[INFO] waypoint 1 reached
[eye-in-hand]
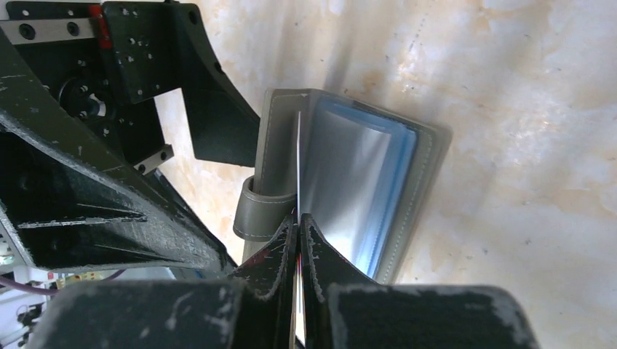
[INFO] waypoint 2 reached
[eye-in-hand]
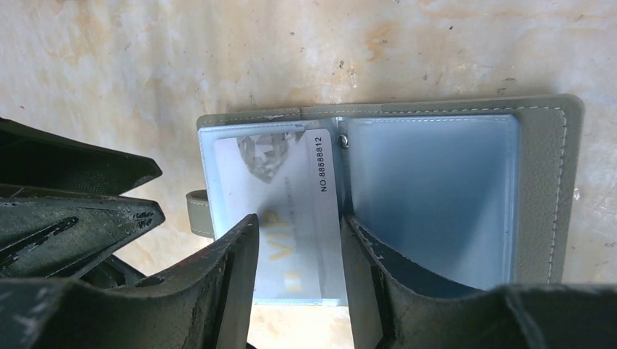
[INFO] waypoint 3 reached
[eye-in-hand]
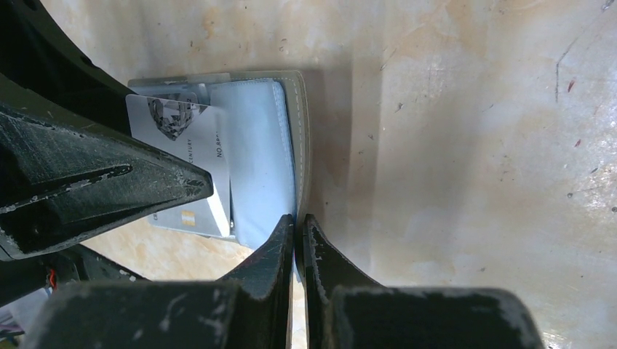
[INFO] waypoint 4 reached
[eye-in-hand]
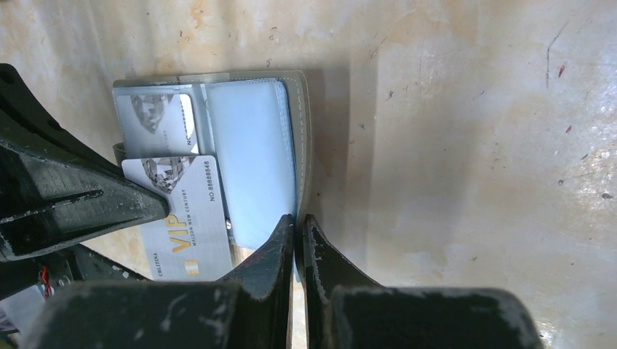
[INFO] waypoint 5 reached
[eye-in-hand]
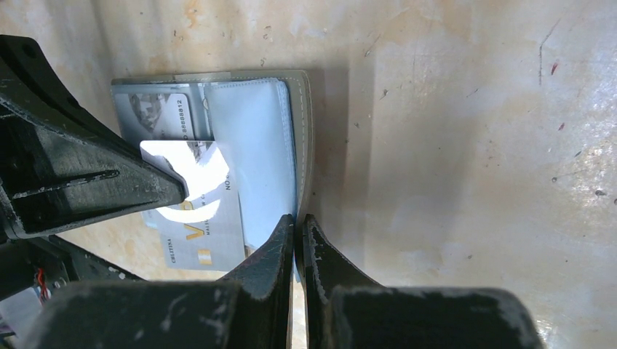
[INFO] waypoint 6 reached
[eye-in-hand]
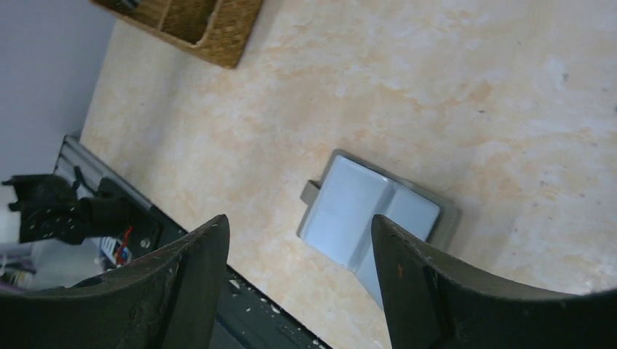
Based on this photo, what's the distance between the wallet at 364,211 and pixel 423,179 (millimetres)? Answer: around 61mm
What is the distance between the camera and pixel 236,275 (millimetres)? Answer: around 390mm
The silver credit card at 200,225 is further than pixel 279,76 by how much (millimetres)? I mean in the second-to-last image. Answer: around 50mm
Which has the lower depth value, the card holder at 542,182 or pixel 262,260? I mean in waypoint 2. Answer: the card holder at 542,182
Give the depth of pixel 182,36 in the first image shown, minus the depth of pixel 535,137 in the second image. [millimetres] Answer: 86mm
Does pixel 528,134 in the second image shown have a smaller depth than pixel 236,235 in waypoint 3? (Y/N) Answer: Y
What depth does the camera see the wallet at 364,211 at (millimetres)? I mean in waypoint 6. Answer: around 296mm
